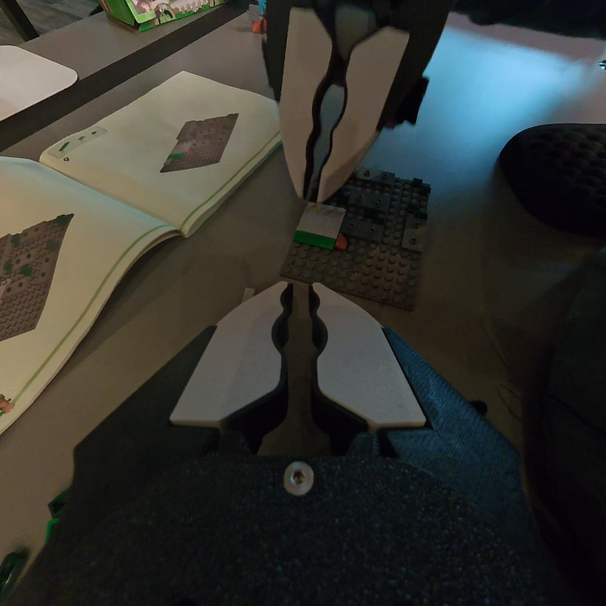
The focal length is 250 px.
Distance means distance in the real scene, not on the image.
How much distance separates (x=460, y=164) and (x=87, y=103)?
15.96 inches

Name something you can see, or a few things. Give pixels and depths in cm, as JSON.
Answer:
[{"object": "open instruction booklet", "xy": [137, 170], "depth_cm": 23.1}, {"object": "glossy green plate", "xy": [314, 240], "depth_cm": 19.6}, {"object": "light grey brick", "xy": [323, 220], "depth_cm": 20.5}, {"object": "table", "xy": [210, 288], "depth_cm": 18.4}, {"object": "dark grey studded baseplate", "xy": [354, 275], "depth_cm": 18.7}]

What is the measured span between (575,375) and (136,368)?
0.250m

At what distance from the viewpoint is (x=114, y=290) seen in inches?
7.17

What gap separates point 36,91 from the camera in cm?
29.1

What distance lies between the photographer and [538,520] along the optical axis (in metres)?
0.127

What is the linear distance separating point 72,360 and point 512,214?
1.139 feet

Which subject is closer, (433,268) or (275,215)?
(433,268)

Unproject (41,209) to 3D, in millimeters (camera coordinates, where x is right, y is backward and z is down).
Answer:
(-190, -185, -68)

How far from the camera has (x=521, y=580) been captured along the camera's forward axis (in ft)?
0.126

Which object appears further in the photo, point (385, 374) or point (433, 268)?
point (433, 268)

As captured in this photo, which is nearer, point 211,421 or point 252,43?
point 211,421

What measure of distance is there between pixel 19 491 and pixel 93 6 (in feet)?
11.814

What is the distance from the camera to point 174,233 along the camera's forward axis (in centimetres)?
19.1

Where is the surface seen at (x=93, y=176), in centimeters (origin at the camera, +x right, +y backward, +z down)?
(-18.6, -22.6, -11.2)

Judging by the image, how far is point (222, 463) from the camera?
0.051m

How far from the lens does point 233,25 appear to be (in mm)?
377

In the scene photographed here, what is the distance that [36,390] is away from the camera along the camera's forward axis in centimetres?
15.0
